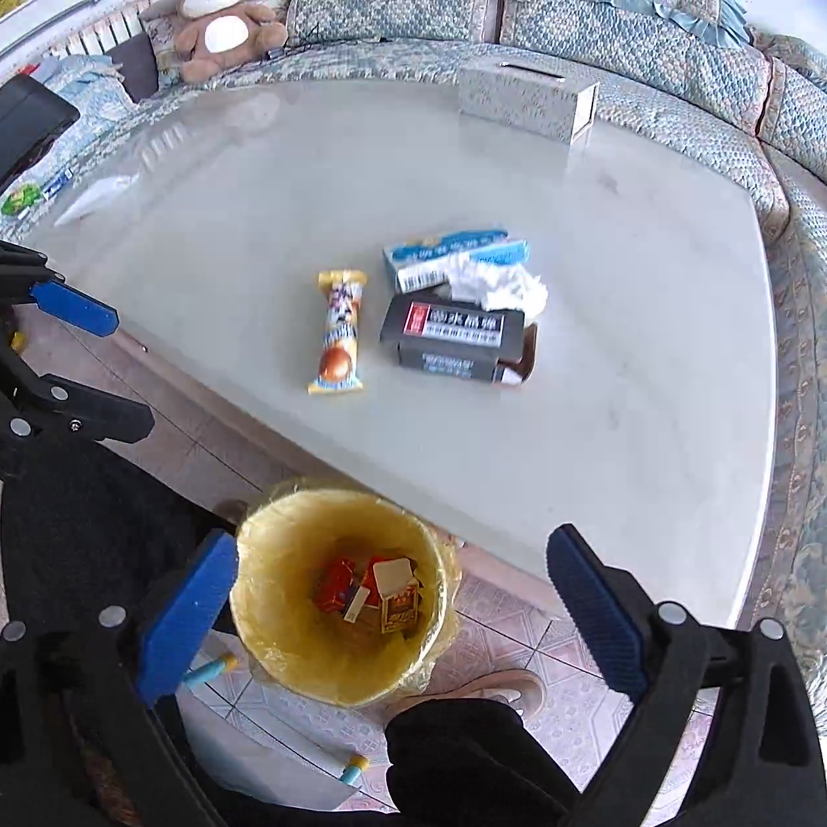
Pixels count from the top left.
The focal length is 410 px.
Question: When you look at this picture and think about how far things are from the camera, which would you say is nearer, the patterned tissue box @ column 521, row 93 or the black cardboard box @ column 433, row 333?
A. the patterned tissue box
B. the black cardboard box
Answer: B. the black cardboard box

